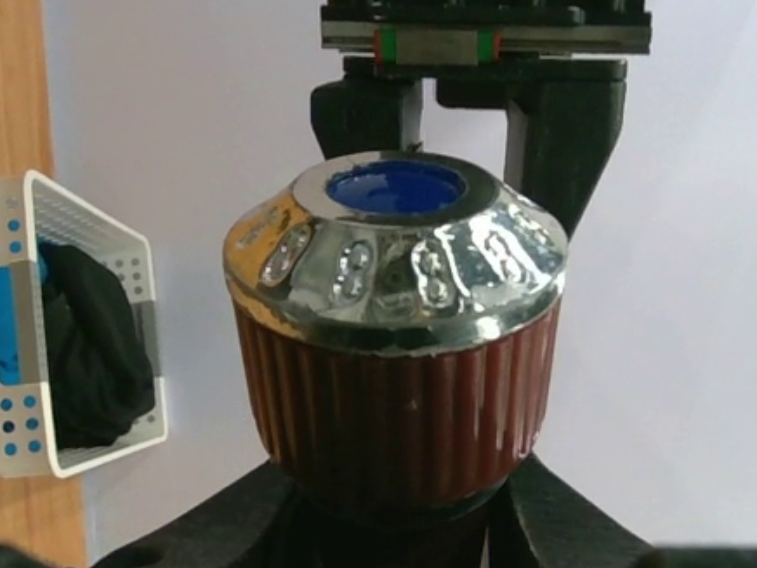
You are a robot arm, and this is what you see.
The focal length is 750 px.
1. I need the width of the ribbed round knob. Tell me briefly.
Somewhere near 3.5 cm.
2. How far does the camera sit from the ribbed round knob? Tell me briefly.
7.6 cm, roughly.
